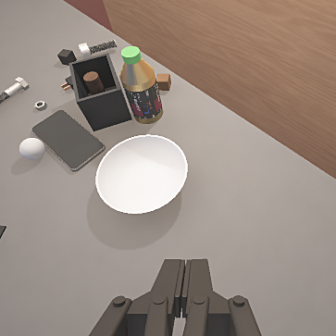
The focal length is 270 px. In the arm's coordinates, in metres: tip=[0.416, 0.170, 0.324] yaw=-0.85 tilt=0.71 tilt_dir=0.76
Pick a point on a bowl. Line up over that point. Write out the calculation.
Bowl: at (142, 174)
Spot straight below the gripper: (203, 309)
Offset right in the image ≈ -0.107 m
Offset up in the image ≈ 0.206 m
Image right, in the arm's axes = (cos(yaw), sin(yaw)) = (cos(-0.85), sin(-0.85)) = (0.660, -0.751)
Image up, in the arm's axes = (-sin(yaw), cos(yaw)) = (0.751, 0.660)
Move = offset right * image right + offset up * image up = -0.107 * (0.660, -0.751) + 0.206 * (0.751, 0.660) = (0.084, 0.216) m
Goal = tip + move = (0.416, 0.170) + (0.084, 0.216) = (0.500, 0.386) m
Distance to move = sqrt(0.084^2 + 0.216^2) = 0.232 m
Lined up before moving (within 0.02 m)? 0.232 >= 0.02, so no
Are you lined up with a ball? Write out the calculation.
Ball: at (31, 148)
Spot straight below the gripper: (203, 309)
Offset right in the image ≈ -0.299 m
Offset up in the image ≈ 0.245 m
Image right, in the arm's axes = (cos(yaw), sin(yaw)) = (cos(-0.85), sin(-0.85)) = (0.660, -0.751)
Image up, in the arm's axes = (-sin(yaw), cos(yaw)) = (0.751, 0.660)
Move = offset right * image right + offset up * image up = -0.299 * (0.660, -0.751) + 0.245 * (0.751, 0.660) = (-0.013, 0.386) m
Goal = tip + move = (0.416, 0.170) + (-0.013, 0.386) = (0.403, 0.556) m
Distance to move = sqrt((-0.013)^2 + 0.386^2) = 0.386 m
Lined up (within 0.02 m)? 0.386 >= 0.02, so no
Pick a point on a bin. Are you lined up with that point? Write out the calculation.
Bin: at (102, 104)
Spot straight below the gripper: (203, 309)
Offset right in the image ≈ -0.182 m
Offset up in the image ≈ 0.323 m
Image right, in the arm's axes = (cos(yaw), sin(yaw)) = (cos(-0.85), sin(-0.85)) = (0.660, -0.751)
Image up, in the arm's axes = (-sin(yaw), cos(yaw)) = (0.751, 0.660)
Move = offset right * image right + offset up * image up = -0.182 * (0.660, -0.751) + 0.323 * (0.751, 0.660) = (0.122, 0.350) m
Goal = tip + move = (0.416, 0.170) + (0.122, 0.350) = (0.538, 0.520) m
Distance to move = sqrt(0.122^2 + 0.350^2) = 0.371 m
Lined up (within 0.02 m)? 0.371 >= 0.02, so no
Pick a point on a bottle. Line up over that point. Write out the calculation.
Bottle: at (141, 87)
Spot straight below the gripper: (203, 309)
Offset right in the image ≈ -0.103 m
Offset up in the image ≈ 0.326 m
Image right, in the arm's axes = (cos(yaw), sin(yaw)) = (cos(-0.85), sin(-0.85)) = (0.660, -0.751)
Image up, in the arm's axes = (-sin(yaw), cos(yaw)) = (0.751, 0.660)
Move = offset right * image right + offset up * image up = -0.103 * (0.660, -0.751) + 0.326 * (0.751, 0.660) = (0.177, 0.293) m
Goal = tip + move = (0.416, 0.170) + (0.177, 0.293) = (0.593, 0.463) m
Distance to move = sqrt(0.177^2 + 0.293^2) = 0.342 m
Lined up before moving (within 0.02 m)? 0.342 >= 0.02, so no
